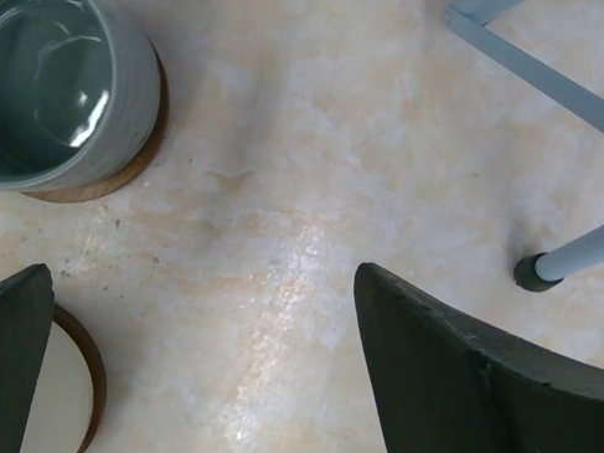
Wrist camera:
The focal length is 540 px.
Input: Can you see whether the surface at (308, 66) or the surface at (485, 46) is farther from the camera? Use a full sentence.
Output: Of the surface at (308, 66) and the surface at (485, 46), the camera is farther from the surface at (308, 66).
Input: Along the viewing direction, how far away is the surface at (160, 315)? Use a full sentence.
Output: Seen from the camera, the surface at (160, 315) lies at a depth of 29 cm.
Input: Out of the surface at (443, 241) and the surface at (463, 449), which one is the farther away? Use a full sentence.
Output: Of the surface at (443, 241) and the surface at (463, 449), the camera is farther from the surface at (443, 241).
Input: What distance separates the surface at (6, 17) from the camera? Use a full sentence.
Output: The z-distance from the camera to the surface at (6, 17) is 24 cm.
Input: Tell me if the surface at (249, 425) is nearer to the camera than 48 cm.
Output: yes
